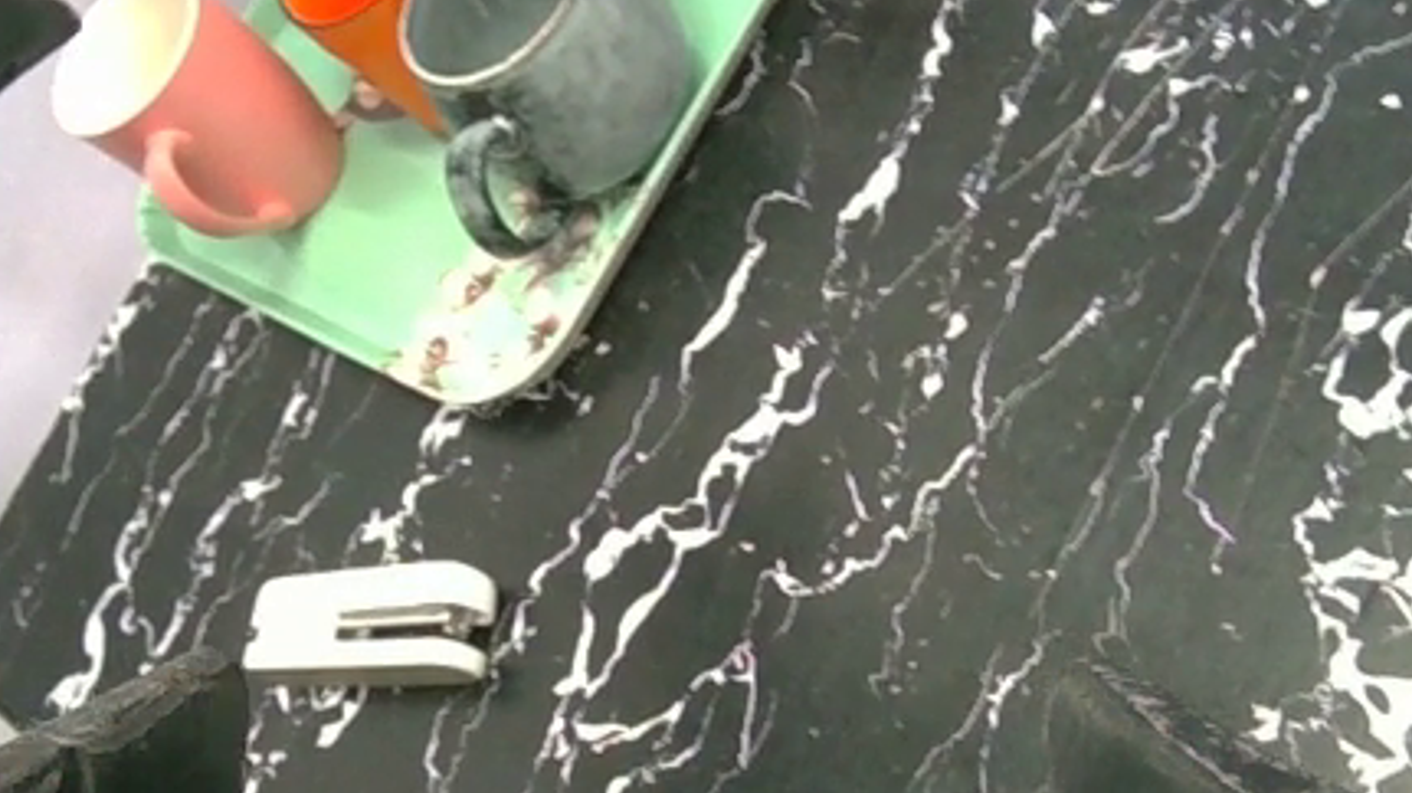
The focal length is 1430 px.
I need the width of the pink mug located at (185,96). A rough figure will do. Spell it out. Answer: Eight centimetres
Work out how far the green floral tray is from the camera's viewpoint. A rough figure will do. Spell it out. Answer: Sixty-two centimetres
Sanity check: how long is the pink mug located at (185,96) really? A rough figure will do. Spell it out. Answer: Twelve centimetres
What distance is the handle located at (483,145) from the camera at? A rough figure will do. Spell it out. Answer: Fifty centimetres
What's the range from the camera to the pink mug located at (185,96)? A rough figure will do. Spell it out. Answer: Fifty-seven centimetres
